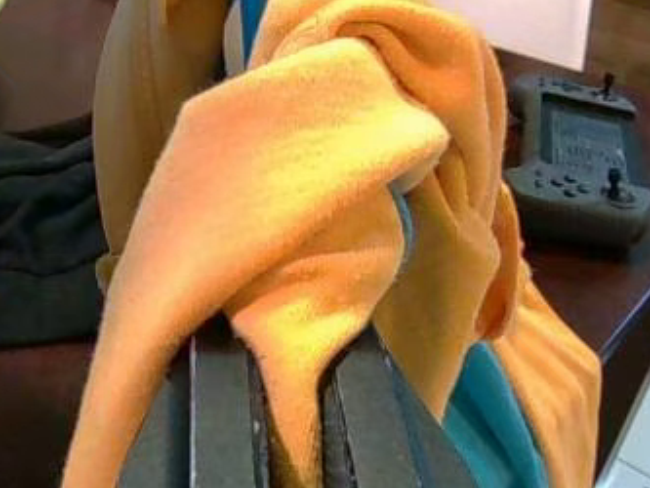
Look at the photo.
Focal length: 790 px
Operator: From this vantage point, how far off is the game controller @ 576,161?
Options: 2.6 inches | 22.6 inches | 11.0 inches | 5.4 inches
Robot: 22.6 inches
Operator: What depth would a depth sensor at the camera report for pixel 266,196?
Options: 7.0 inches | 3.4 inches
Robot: 3.4 inches
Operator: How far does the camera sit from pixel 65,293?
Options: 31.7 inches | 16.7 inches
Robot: 16.7 inches
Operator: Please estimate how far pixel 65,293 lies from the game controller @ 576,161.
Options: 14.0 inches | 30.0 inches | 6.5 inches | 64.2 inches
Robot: 14.0 inches
